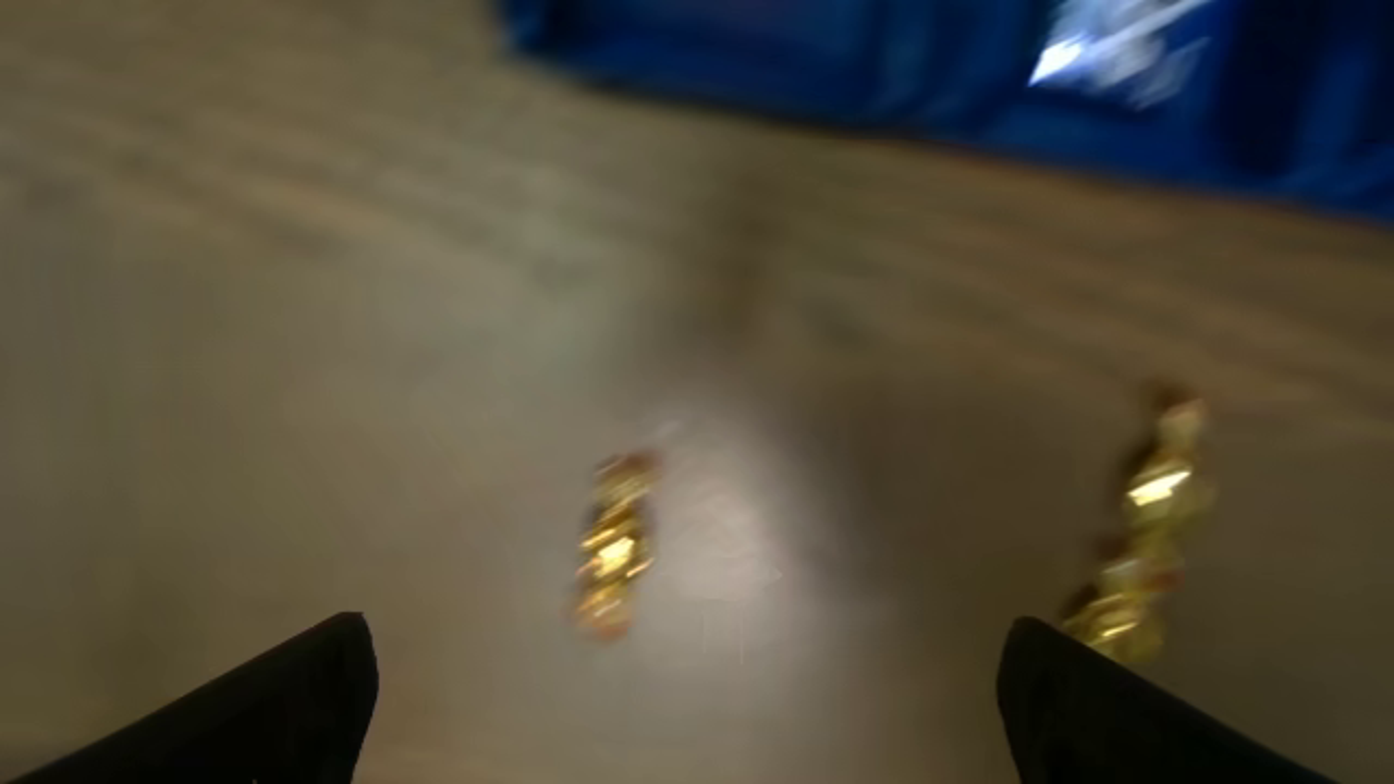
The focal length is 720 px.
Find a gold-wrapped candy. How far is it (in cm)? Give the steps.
Location: (617, 552)
Opposite edges: (606, 637), (629, 456)
Apparent span = √((629 − 606)² + (637 − 456)²) = 182 px
Physical span ≈ 6.3 cm
Depth = focal length × physical span / apparent span = 720 × 6.3 / 182 = 24.9 cm
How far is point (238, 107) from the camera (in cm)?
22.9
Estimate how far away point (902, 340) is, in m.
0.227
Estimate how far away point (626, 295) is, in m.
0.232
